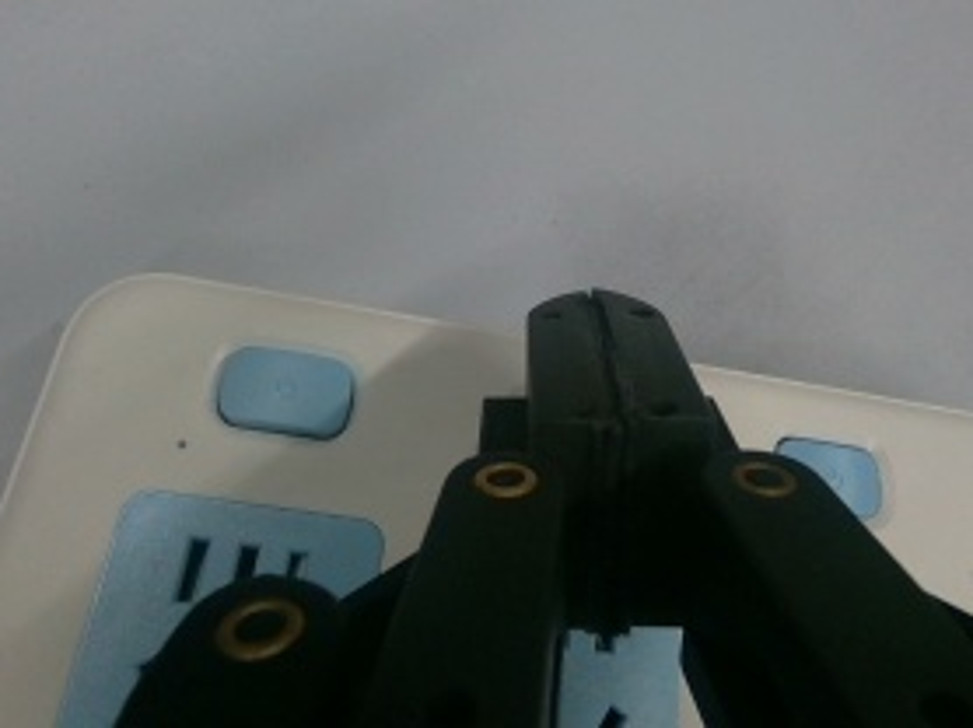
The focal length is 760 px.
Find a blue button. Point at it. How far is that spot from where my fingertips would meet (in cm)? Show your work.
Where the fingertips would meet: pixel (583, 358), depth ≈ 11.4 cm
Blue button: pixel (285, 386), depth ≈ 10.7 cm
Ahead = object depth - fingertip depth = 10.7 - 11.4 = -0.7 cm
Right of the fingertips ≈ -4.2 cm
Down from the fingertips ≈ 0.4 cm
Total distance = √(ahead² + right² + down²) = √((-0.7)² + (-4.2)² + 0.4²) = 4.3 cm
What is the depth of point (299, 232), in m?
0.151
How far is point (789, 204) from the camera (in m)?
0.178
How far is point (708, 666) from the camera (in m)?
0.073
